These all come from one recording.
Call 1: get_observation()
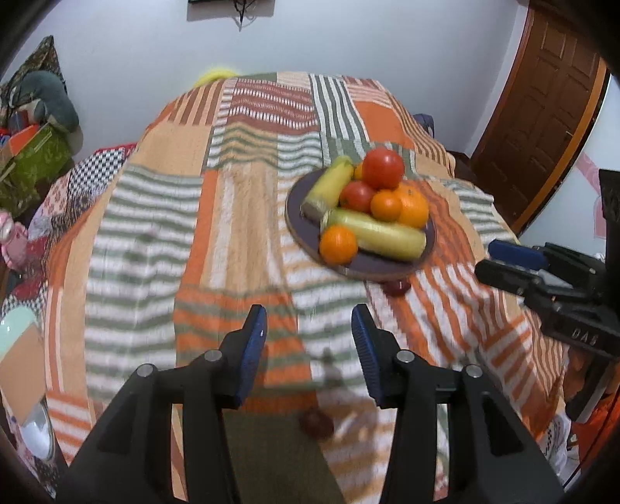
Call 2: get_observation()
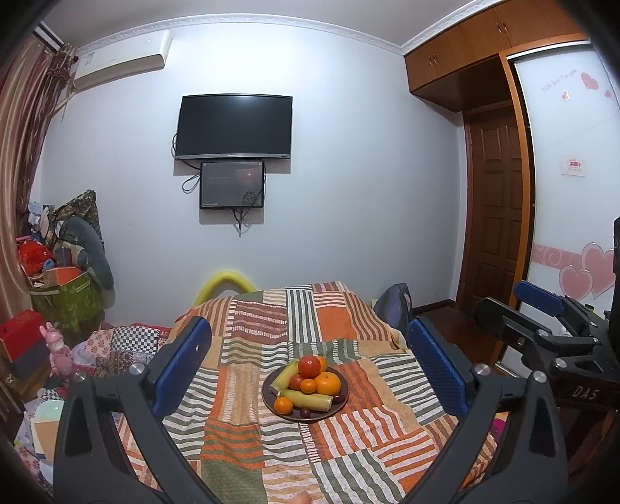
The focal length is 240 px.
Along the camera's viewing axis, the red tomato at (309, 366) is 0.46 m out.
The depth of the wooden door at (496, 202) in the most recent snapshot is 1.60 m.
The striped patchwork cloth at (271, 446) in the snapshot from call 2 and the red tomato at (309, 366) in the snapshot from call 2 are 0.19 m apart.
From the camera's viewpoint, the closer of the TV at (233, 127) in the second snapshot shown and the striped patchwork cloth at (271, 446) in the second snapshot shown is the striped patchwork cloth.
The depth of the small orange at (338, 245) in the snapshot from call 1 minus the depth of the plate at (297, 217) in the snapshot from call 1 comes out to -0.05 m.
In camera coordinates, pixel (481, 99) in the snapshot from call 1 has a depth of 1.34 m.
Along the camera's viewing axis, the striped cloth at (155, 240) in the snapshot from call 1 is 0.23 m out.
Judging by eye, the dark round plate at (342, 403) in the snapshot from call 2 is 0.42 m from the camera.
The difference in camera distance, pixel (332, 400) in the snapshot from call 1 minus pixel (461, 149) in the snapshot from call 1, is -1.64 m.
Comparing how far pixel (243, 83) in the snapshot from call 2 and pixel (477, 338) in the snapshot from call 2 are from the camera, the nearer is pixel (243, 83) in the snapshot from call 2.
